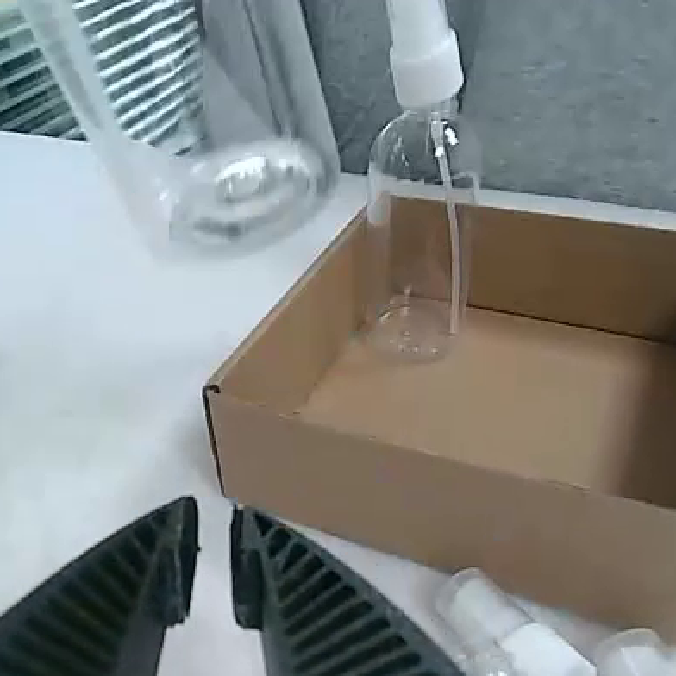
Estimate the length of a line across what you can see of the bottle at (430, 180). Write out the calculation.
Physical size ≈ 4.0 cm
Edge pixels: (370, 174), (478, 186)
Size in pixels = √((478 − 370)² + (186 − 174)²) = 109 px
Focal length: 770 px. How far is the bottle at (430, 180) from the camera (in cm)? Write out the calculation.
Distance from the camera = focal length × physical size ÷ size in pixels = 770 × 4.0 ÷ 109 = 28.3 cm
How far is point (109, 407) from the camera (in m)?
0.320
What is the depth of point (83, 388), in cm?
33.1
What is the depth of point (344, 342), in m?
0.336
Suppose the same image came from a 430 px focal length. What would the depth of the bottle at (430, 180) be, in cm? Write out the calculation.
Distance from the camera = focal length × physical size ÷ size in pixels = 430 × 4.0 ÷ 109 = 15.8 cm
